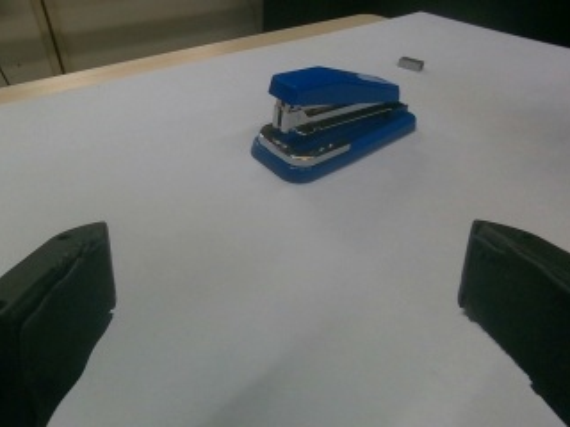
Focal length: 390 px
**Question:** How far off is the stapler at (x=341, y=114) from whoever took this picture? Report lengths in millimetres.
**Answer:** Looks like 272 mm.

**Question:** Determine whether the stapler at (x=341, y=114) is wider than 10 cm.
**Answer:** no

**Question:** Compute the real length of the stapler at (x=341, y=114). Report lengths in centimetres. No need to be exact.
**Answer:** About 11 cm, I think.

